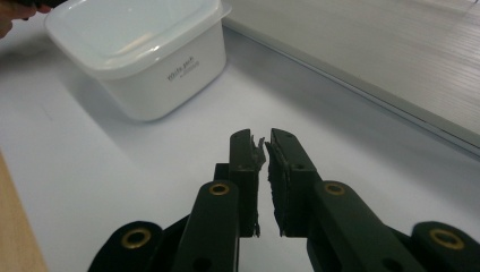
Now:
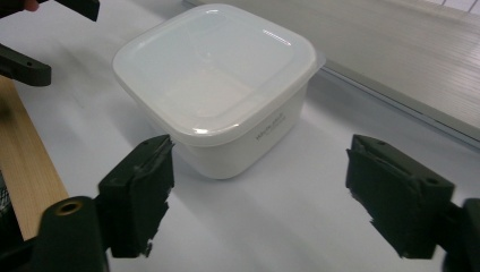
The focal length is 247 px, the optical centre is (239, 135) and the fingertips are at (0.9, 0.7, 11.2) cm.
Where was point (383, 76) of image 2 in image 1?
[381, 79]
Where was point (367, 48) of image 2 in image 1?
[363, 46]
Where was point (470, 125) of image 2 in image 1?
[473, 132]
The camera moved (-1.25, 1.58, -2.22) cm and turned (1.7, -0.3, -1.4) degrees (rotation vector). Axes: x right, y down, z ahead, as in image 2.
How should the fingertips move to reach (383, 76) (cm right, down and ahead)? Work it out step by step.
In image 1: (381, 79)
Lens distortion: small
With the camera's turn undone = (381, 79) rotated by (-1.7, 0.3, 1.4) degrees = (383, 90)
Disparity in y = 90 - 76 = 14 px
Pixels from centre = 90 - 135 = -45 px
Depth = (focal length * move down - pixels from centre * move ahead) / disparity = (247 * 1.58 - (-45) * (-2.22)) / 14 = (390.26 - 99.9) / 14 = 290.36 / 14 = 20.7 cm
Right of the camera = (x - centre x) * depth / focal length = (383 - 239) * 20.7 / 247 = 12.1 cm
Down from the camera = (y - centre y) * depth / focal length = (76 - 135) * 20.7 / 247 = -4.9 cm
Offset = (right, down, depth) - fingertips = (12.1, -4.9, 20.7) - (0.9, 0.7, 11.2) = (11.2, -5.6, 9.5) cm
Is that point where the fingertips would close? no
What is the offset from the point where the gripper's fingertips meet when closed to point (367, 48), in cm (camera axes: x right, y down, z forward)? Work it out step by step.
In image 1: (363, 46)
Lens distortion: small
With the camera's turn undone = (363, 46) rotated by (-1.7, 0.3, 1.4) degrees = (365, 57)
Disparity in y = 57 - 48 = 9 px, too small to triangulate
Depth ~ 23.5 cm
Right of the camera ~ 12.3 cm
Down from the camera ~ -8.4 cm
Offset = (right, down, depth) - fingertips = (12.3, -8.4, 23.5) - (0.9, 0.7, 11.2) = (11.4, -9.1, 12.3) cm
Is that point where the fingertips would close? no
